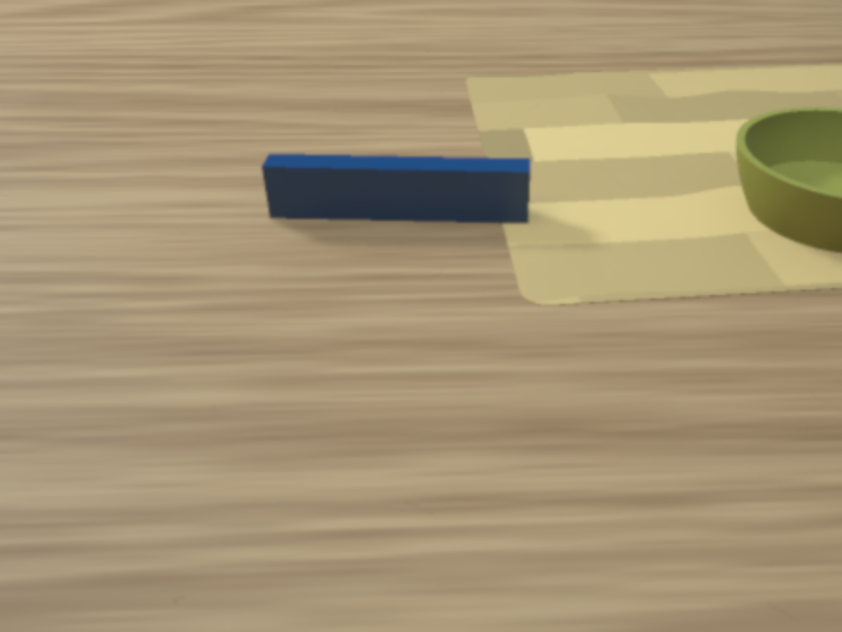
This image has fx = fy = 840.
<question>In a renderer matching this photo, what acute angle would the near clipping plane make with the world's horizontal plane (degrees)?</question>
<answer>55</answer>
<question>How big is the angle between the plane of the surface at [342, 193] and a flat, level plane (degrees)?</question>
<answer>90</answer>
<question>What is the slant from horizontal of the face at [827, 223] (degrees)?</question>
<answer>71</answer>
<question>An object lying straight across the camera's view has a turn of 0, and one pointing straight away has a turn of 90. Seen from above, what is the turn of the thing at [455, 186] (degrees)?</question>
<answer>5</answer>
